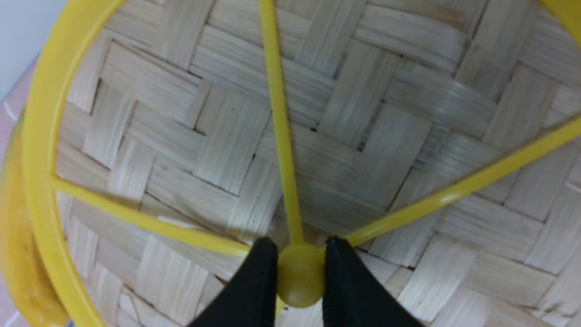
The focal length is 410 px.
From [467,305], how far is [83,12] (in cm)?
13.9

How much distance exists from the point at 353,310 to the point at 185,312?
0.236 ft

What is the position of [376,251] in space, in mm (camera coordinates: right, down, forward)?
(23, 23, 114)

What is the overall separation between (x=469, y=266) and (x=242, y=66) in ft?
0.270

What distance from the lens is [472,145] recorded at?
4.12 inches

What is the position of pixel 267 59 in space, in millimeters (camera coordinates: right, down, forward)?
(-7, -30, 114)

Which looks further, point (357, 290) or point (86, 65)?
point (86, 65)

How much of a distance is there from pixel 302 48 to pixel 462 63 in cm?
4.1

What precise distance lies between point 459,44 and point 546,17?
0.068 feet

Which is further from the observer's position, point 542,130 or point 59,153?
point 59,153

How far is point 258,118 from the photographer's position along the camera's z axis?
0.117 meters

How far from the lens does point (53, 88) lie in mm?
132

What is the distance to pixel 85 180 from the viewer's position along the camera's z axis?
13.5 cm

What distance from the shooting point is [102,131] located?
0.129 m

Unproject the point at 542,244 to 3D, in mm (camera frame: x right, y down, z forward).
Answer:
(63, 19, 104)

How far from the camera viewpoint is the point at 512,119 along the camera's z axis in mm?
102

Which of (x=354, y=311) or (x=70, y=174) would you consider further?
(x=70, y=174)

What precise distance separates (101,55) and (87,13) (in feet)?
0.041

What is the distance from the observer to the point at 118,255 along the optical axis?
13.8cm

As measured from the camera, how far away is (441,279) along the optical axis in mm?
110

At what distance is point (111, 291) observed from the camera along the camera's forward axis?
0.466 feet
